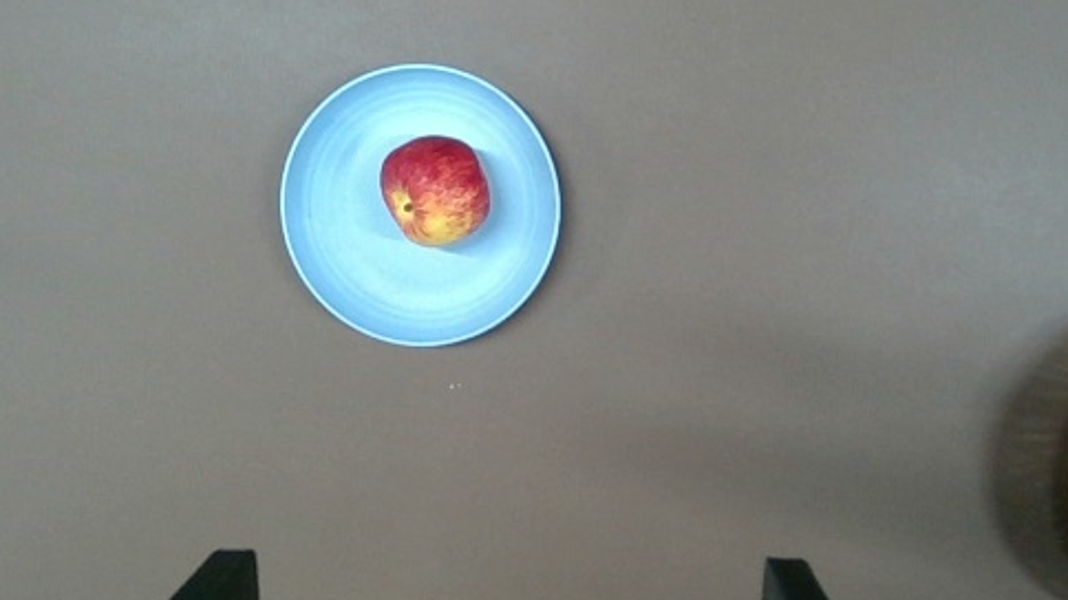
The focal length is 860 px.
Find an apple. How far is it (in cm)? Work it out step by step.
Position in the image: (435, 190)
Edge pixels: (412, 141), (461, 238)
Apparent size = sqrt((461 - 412)^2 + (238 - 141)^2) = 109 px
Actual size ≈ 7.0 cm
Distance = focal length * actual size / apparent size = 860 * 7.0 / 109 = 55.2 cm
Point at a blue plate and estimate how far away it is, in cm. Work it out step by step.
Position in the image: (382, 276)
Edge pixels: (421, 65), (421, 347)
Apparent size = 347 - 65 = 282 px
Actual size ≈ 20.1 cm
Distance = focal length * actual size / apparent size = 860 * 20.1 / 282 = 61.3 cm
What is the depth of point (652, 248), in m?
0.63
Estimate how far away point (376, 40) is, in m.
0.62
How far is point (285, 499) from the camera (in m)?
0.66
